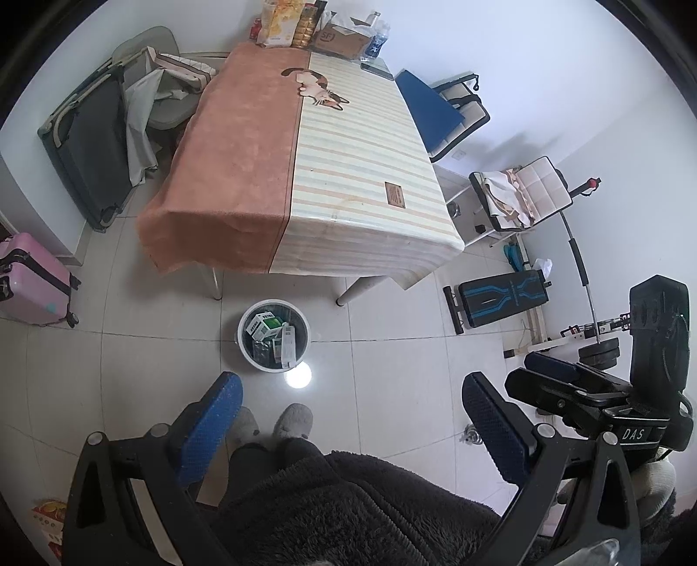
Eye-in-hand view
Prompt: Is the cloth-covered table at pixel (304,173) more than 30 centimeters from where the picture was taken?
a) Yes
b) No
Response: a) Yes

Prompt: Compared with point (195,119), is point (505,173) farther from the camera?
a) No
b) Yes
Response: b) Yes

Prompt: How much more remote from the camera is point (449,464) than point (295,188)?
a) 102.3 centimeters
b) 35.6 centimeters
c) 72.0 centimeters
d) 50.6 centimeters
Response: c) 72.0 centimeters

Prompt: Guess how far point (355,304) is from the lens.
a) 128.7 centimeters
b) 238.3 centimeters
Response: a) 128.7 centimeters

